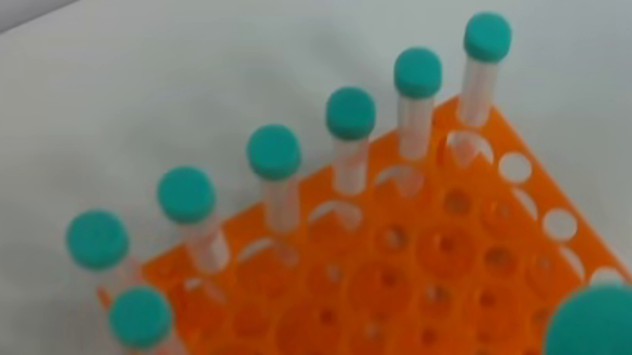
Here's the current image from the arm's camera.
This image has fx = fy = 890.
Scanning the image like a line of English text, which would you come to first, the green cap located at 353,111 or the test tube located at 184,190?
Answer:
The test tube
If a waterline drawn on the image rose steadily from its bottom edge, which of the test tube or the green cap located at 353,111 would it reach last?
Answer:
The green cap
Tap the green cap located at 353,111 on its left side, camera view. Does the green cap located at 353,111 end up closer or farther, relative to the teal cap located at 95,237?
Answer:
Farther
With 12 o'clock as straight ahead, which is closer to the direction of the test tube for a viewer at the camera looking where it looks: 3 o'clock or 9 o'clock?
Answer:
9 o'clock
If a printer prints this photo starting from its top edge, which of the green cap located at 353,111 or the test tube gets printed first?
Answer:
The green cap
